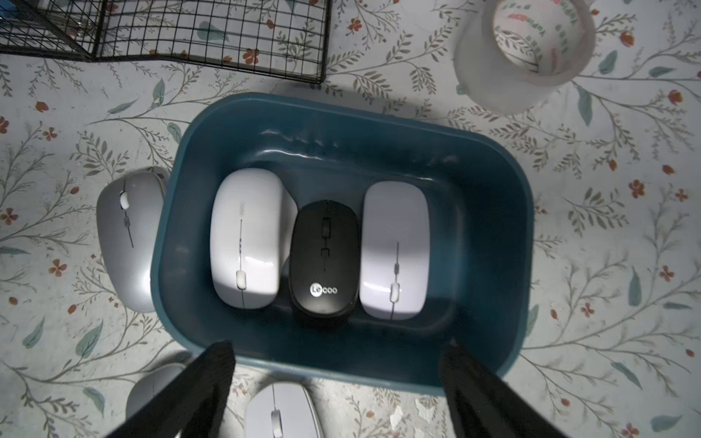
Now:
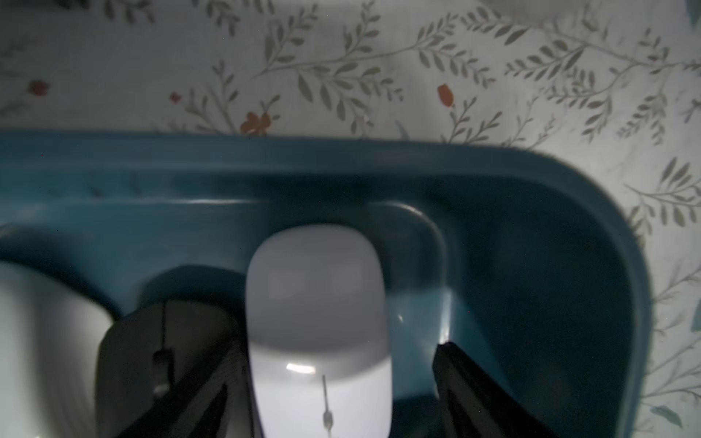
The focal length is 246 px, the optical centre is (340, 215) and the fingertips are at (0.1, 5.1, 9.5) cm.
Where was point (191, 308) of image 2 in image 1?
[338, 205]
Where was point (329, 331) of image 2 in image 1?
[402, 225]
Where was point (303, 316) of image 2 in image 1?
[391, 217]
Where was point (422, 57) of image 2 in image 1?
[449, 122]
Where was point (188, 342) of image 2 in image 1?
[337, 216]
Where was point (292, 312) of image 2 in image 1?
[386, 214]
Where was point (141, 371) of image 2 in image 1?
[317, 224]
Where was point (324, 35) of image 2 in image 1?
[407, 108]
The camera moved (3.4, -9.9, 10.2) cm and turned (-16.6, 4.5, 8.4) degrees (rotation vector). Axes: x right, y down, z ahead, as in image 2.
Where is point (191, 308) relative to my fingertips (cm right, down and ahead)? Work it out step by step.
In image 1: (338, 205)
Lens distortion: small
Corrected for the turn = (338, 205) rotated by (16.6, -4.5, -8.4) degrees = (311, 133)
Parallax in y = 133 - 308 = -175 px
Pixels from centre = 133 - 215 = -82 px
Depth = (focal length * move down - pixels from centre * move ahead) / parallax = (246 * (-9.9) - (-82) * 10.2) / (-175) = (-2435.4 - (-836.4)) / (-175) = -1599 / (-175) = 9.1 cm
Right of the camera: about -5.6 cm
Down from the camera: about 3.2 cm
Offset = (right, down, depth) - fingertips = (-5.6, 3.2, 9.1) - (0.1, 5.1, 9.5) = (-5.7, -1.9, -0.4) cm
If I closed now, would that point be between the fingertips? no
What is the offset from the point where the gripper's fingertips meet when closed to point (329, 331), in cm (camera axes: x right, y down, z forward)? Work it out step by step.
In image 1: (402, 225)
Lens distortion: small
Corrected for the turn = (402, 225) rotated by (16.6, -4.5, -8.4) degrees = (379, 145)
Parallax in y = 145 - 331 = -186 px
Pixels from centre = 145 - 215 = -70 px
Depth = (focal length * move down - pixels from centre * move ahead) / parallax = (246 * (-9.9) - (-70) * 10.2) / (-186) = (-2435.4 - (-714)) / (-186) = -1721.4 / (-186) = 9.3 cm
Right of the camera: about -0.4 cm
Down from the camera: about 4.1 cm
Offset = (right, down, depth) - fingertips = (-0.4, 4.1, 9.3) - (0.1, 5.1, 9.5) = (-0.5, -1.0, -0.2) cm
If I closed now, would that point be between the fingertips? yes
